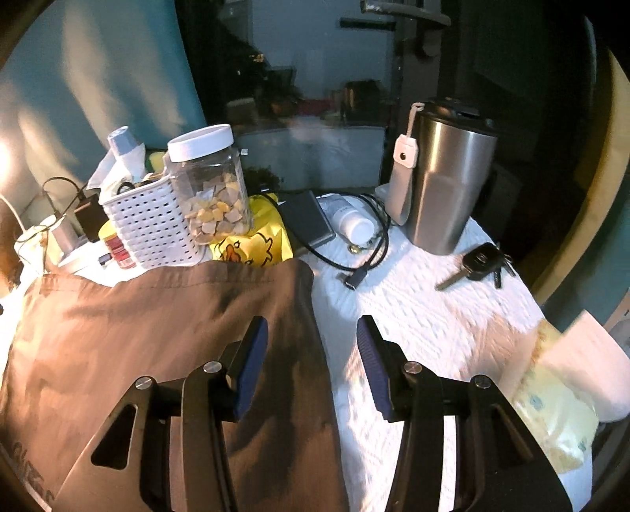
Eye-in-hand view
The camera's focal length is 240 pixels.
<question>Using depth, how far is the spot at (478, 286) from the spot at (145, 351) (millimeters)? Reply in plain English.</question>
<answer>Straight-line distance, the spot at (478, 286) to the spot at (145, 351): 330 millimetres.</answer>
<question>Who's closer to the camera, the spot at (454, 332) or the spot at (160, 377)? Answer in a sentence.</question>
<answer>Looking at the spot at (454, 332) and the spot at (160, 377), what sits nearer the lens is the spot at (160, 377).</answer>
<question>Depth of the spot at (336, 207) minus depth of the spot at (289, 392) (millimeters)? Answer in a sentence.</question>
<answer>The camera's distance to the spot at (336, 207) is greater than its distance to the spot at (289, 392) by 141 millimetres.</answer>
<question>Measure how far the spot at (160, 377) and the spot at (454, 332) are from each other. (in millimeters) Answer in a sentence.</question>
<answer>The spot at (454, 332) lies at a distance from the spot at (160, 377) of about 252 millimetres.</answer>
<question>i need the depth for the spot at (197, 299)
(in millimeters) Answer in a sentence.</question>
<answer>The distance from the camera to the spot at (197, 299) comes out to 201 millimetres.</answer>
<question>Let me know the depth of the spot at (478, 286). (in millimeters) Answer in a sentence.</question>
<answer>The camera sees the spot at (478, 286) at a depth of 215 millimetres.</answer>
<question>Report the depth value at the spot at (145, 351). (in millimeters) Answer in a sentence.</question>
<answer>The spot at (145, 351) has a depth from the camera of 161 millimetres.</answer>
